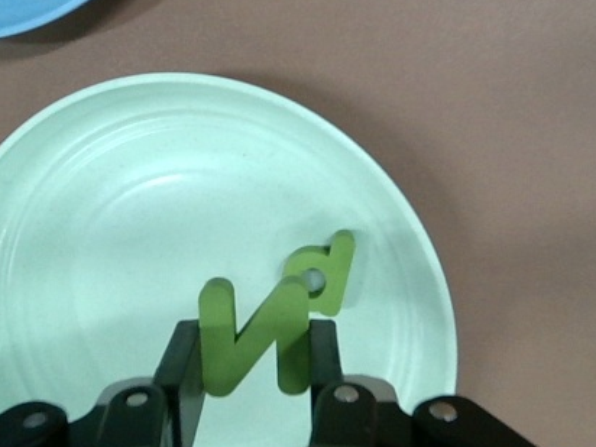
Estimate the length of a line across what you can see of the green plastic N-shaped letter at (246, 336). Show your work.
Actual size ≈ 2.8 cm
Opposite edges: (202, 337), (307, 335)
Size in the image = √((307 − 202)² + (337 − 335)²) = 105 px
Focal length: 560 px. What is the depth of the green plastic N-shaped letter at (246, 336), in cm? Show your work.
Distance from the camera = focal length × actual size / size in the image = 560 × 2.8 / 105 = 14.9 cm
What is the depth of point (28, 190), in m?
0.224
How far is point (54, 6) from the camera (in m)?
0.201
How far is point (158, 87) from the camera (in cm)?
19.8
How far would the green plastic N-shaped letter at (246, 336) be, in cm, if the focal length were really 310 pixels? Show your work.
Distance from the camera = focal length × actual size / size in the image = 310 × 2.8 / 105 = 8.3 cm
